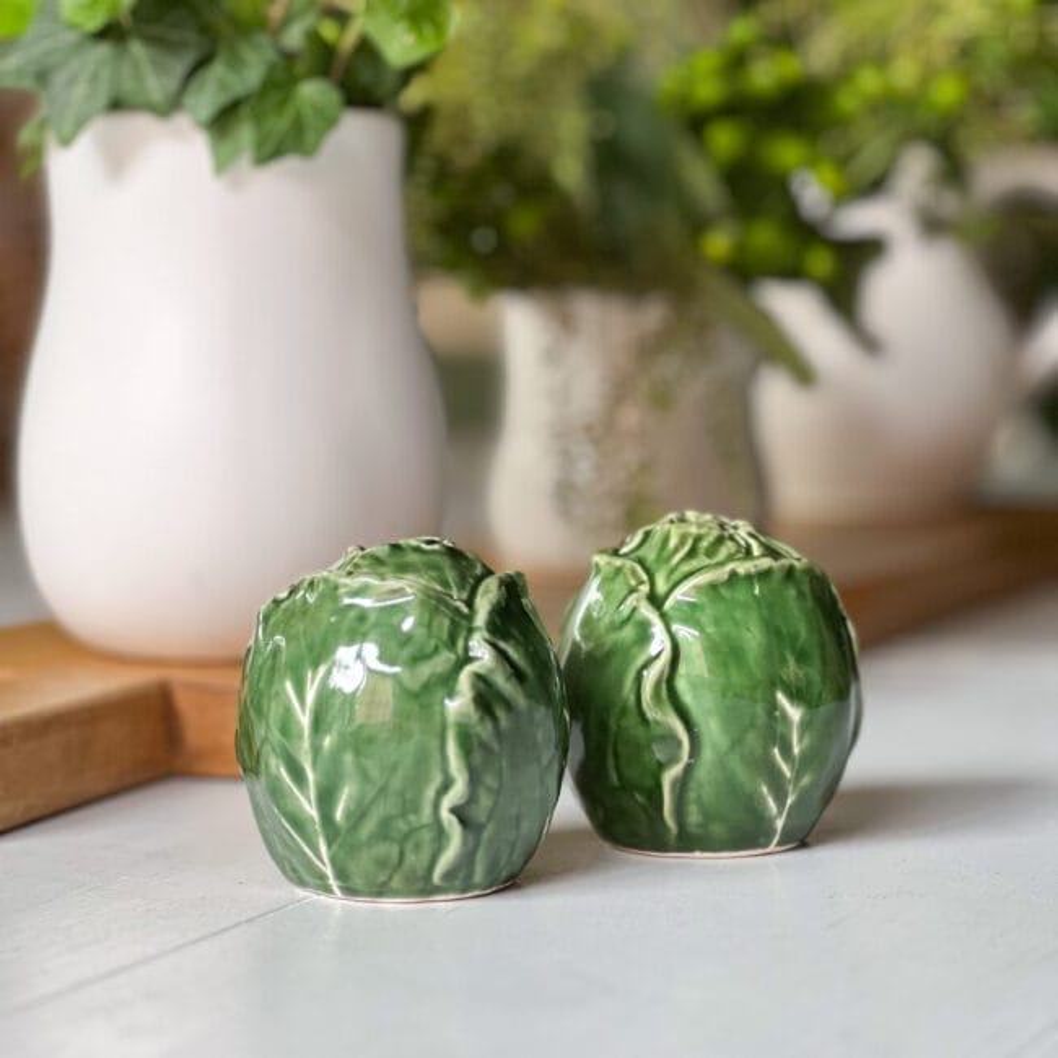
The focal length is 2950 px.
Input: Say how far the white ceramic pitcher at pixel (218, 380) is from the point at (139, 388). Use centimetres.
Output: Around 2.2cm
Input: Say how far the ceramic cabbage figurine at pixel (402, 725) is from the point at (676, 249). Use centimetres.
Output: Around 35.8cm
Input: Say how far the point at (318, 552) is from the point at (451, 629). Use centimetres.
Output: Around 16.5cm
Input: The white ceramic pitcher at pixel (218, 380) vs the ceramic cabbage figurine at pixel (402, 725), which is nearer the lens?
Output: The ceramic cabbage figurine
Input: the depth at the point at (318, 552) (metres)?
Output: Around 0.776m
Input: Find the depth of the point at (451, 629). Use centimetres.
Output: Around 61.7cm
